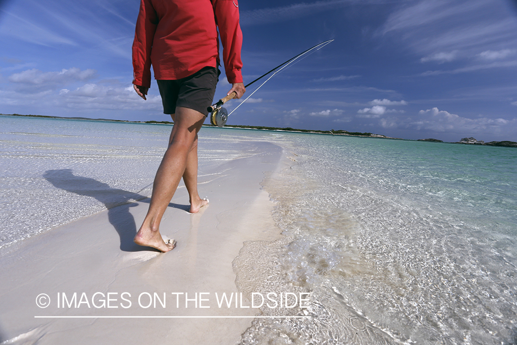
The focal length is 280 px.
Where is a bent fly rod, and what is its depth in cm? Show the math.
Pixel: (222, 112)
Edges: (210, 119), (332, 39)
Span in the image = sqrt((332 - 210)^2 + (119 - 39)^2) = 146 px
True span ≈ 102.4 cm
Depth = focal length * true span / span in the image = 280 * 102.4 / 146 = 196.4 cm
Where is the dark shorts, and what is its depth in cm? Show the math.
Pixel: (190, 91)
Edges: (161, 100), (218, 79)
Span in the image = sqrt((218 - 161)^2 + (100 - 79)^2) = 61 px
True span ≈ 39.2 cm
Depth = focal length * true span / span in the image = 280 * 39.2 / 61 = 179.9 cm
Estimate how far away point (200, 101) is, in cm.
182.4
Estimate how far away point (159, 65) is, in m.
1.88
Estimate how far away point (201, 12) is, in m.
1.83
